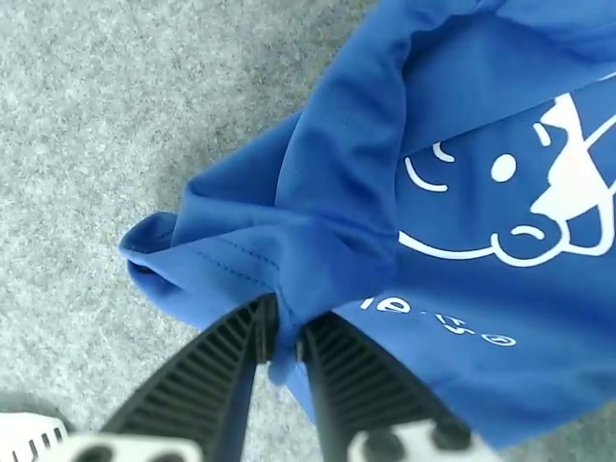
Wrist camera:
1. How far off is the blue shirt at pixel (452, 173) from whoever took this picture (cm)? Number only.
16.7
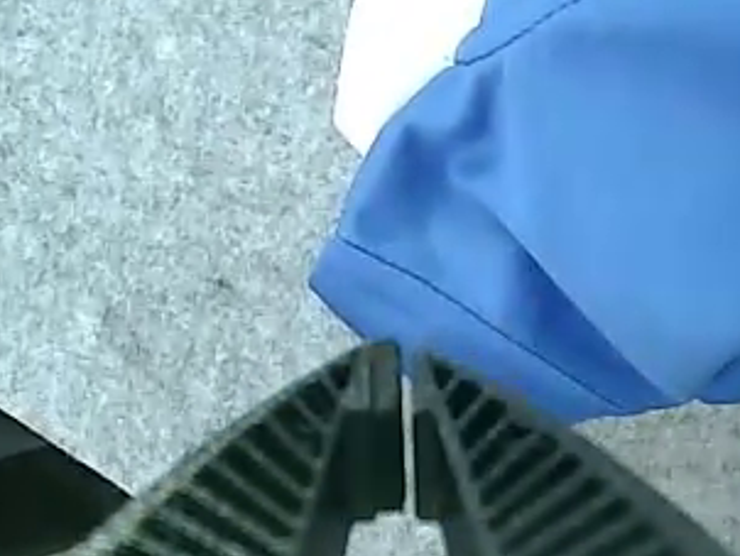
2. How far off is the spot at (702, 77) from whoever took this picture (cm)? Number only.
18.0
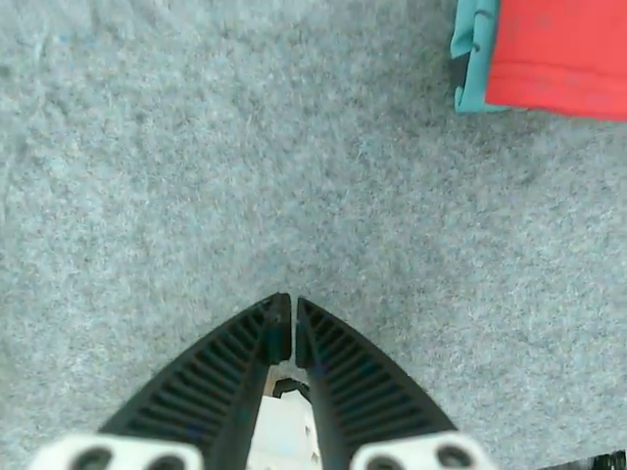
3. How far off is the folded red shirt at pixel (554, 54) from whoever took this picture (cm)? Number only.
17.5
